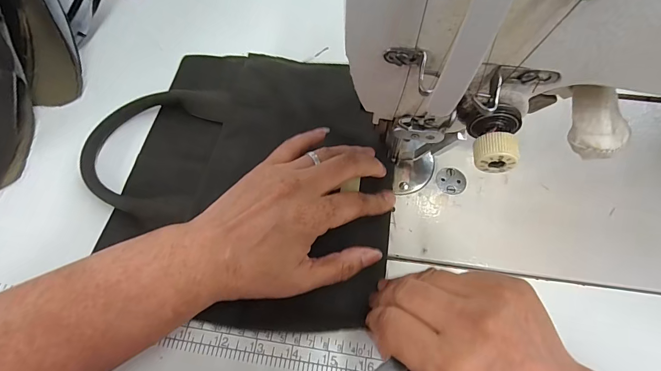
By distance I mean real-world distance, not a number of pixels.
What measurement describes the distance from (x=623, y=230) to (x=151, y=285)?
13.32 inches

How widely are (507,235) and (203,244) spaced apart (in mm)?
225

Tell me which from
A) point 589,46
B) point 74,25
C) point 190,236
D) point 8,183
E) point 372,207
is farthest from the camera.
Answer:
point 74,25

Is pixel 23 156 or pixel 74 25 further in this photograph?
pixel 74 25

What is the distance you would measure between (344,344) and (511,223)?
160 millimetres

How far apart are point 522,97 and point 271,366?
0.715 feet

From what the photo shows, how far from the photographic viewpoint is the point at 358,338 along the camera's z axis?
0.797 ft

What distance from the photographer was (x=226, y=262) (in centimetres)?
22.0

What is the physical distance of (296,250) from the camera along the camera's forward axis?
0.23 metres

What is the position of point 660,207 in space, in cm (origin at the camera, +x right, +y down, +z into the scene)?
(26.4, 1.7, 28.0)

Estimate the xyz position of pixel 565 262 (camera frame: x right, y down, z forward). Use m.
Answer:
(0.176, 0.058, 0.263)

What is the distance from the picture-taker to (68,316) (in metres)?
0.19

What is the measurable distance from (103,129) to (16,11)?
13.1 cm

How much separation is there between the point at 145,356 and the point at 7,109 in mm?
245

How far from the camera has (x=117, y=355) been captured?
0.20m

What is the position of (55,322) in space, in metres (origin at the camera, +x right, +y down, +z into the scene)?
(-0.145, 0.072, 0.185)

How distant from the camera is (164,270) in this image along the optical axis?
207mm

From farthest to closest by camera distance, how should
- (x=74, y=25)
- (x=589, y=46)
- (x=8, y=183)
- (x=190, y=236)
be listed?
1. (x=74, y=25)
2. (x=8, y=183)
3. (x=190, y=236)
4. (x=589, y=46)

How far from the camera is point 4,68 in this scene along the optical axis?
11.75 inches

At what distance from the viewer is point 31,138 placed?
31.7cm

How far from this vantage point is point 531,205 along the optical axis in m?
0.28

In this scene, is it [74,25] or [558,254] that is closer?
[558,254]
